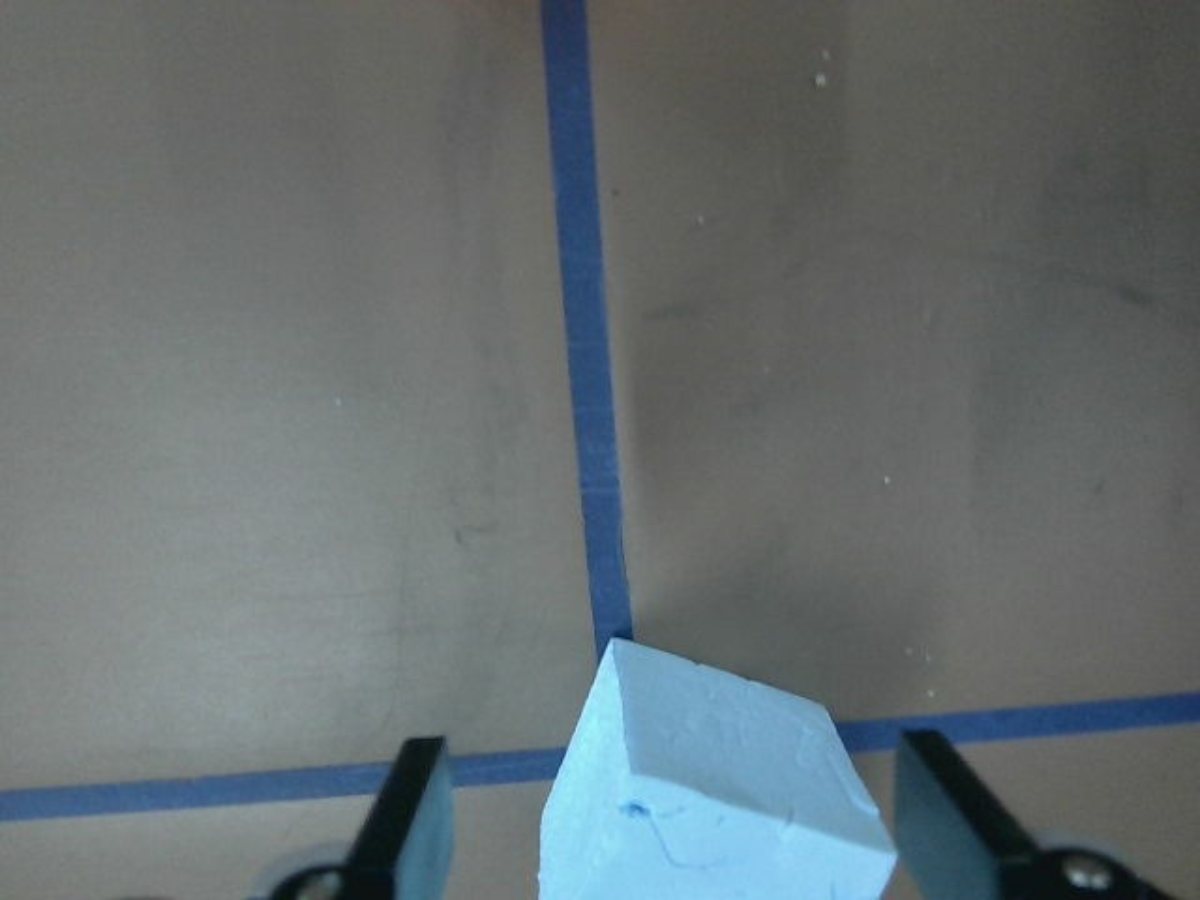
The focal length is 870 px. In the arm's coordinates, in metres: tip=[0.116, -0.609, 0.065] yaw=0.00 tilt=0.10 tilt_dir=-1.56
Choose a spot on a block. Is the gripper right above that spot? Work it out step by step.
Block: pixel (711, 797)
Spot straight below the gripper: (650, 623)
Offset right in the picture ≈ 0.009 m
Offset up in the picture ≈ -0.013 m
Picture right, in the arm's axes = (cos(yaw), sin(yaw)) = (cos(0.00), sin(0.00)) = (1.000, 0.000)
Picture up, in the arm's axes = (-sin(yaw), cos(yaw)) = (0.000, 1.000)
Move = offset right × picture right + offset up × picture up = 0.009 × (1.000, 0.000) + (-0.013) × (0.000, 1.000) = (0.009, -0.013) m
New position = tip + move = (0.116, -0.609) + (0.009, -0.013) = (0.125, -0.622) m
Length of the move = √(0.009² + (-0.013)²) = 0.016 m
Lined up (within 0.02 m)? 0.016 < 0.02, so yes
